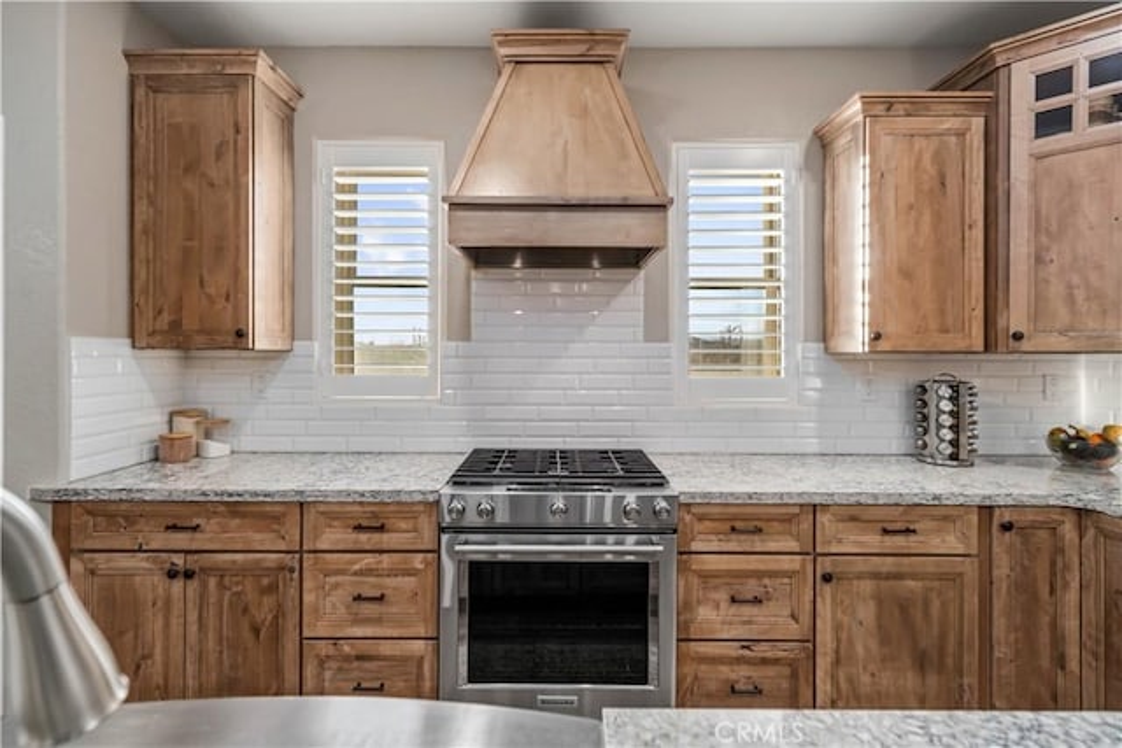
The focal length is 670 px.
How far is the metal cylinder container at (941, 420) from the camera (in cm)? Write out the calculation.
Endpoints: (946, 373), (946, 466)
Real size ≈ 37.8 cm
Apparent size = 466 − 373 = 93 px
Depth = focal length × real size ÷ apparent size = 670 × 37.8 ÷ 93 = 272.3 cm
